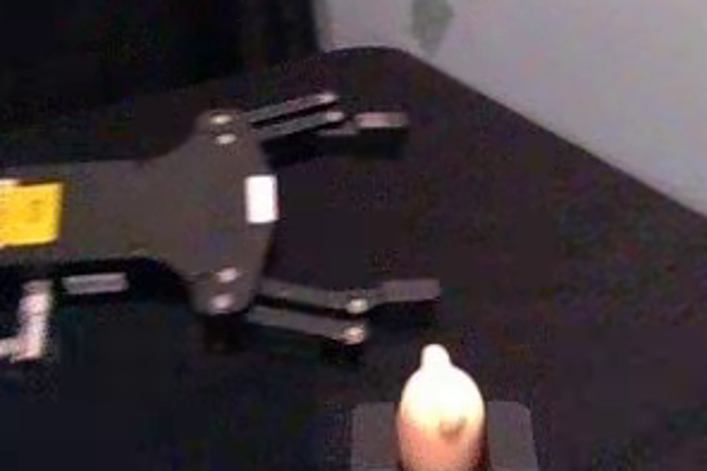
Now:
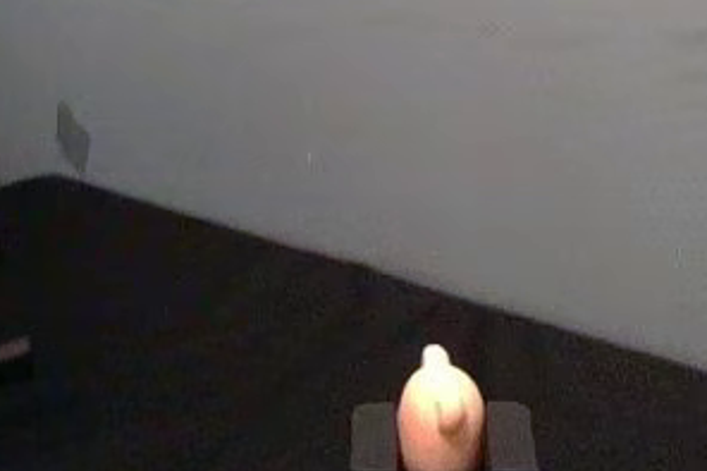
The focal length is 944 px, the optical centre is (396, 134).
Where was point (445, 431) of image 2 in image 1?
moved
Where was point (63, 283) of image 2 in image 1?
[405, 177]
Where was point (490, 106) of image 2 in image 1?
out of view
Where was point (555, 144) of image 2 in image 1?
out of view
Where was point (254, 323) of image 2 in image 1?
[642, 296]
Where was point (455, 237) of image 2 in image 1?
out of view
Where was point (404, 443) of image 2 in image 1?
on the gripper
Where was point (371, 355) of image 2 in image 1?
out of view
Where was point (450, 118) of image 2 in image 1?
out of view
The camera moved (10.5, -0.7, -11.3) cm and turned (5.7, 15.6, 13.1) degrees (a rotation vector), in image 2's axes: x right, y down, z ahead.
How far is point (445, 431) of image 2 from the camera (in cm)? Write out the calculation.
In image 1: it moved, so can't triangulate
Depth ≈ 14.8 cm
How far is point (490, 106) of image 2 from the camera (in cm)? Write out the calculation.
In image 1: out of view, so can't triangulate
Depth ≈ 51.6 cm
